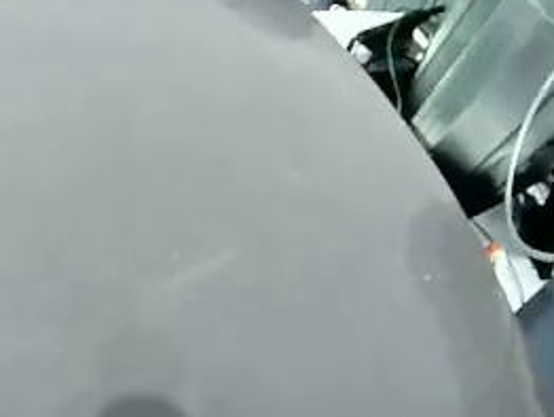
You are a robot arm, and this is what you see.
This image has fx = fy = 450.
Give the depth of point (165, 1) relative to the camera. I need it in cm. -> 55.7 centimeters
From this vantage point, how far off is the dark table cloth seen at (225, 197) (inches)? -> 16.6 inches
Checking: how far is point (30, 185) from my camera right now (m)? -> 0.358 meters
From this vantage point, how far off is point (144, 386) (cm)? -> 31.0 centimeters
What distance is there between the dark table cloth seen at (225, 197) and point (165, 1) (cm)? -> 32.3 centimeters
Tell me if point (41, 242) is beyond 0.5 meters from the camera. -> no
